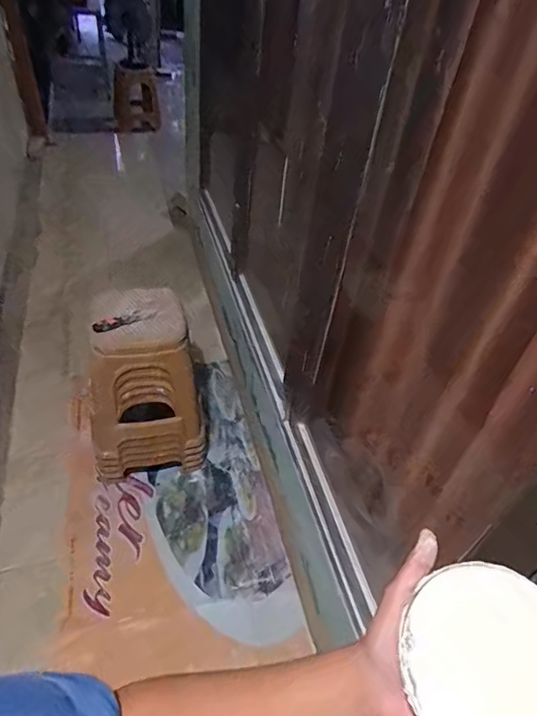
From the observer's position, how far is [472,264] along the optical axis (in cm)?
101.3

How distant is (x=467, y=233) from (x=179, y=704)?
92.8 cm

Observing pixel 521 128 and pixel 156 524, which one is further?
pixel 156 524

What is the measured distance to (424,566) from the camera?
409 millimetres

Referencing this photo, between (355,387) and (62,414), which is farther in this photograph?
(62,414)

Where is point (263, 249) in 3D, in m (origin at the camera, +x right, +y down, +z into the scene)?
(-0.019, -0.439, 1.968)

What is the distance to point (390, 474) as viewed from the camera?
1518 millimetres

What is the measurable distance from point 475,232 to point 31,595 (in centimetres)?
147.5

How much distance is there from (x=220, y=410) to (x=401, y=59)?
1399 mm

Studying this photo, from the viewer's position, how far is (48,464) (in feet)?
5.374

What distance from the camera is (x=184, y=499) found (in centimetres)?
164.0

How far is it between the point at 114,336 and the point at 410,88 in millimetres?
960

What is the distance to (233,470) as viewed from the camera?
174.7 centimetres

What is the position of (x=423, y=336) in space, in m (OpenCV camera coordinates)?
(0.377, -0.052, 1.175)

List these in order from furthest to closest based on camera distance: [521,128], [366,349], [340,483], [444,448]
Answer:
[340,483], [366,349], [444,448], [521,128]

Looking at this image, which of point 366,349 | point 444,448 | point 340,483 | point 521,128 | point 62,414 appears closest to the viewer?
point 521,128

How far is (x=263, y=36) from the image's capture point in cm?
139.1

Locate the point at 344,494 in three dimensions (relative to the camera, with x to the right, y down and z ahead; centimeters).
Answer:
(24.3, 43.6, 154.4)

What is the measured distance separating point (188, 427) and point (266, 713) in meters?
1.225

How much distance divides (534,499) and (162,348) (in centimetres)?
104.5

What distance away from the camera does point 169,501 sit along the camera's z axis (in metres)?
1.624

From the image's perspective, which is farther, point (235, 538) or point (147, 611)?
point (235, 538)

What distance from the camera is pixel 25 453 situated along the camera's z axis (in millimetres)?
1649
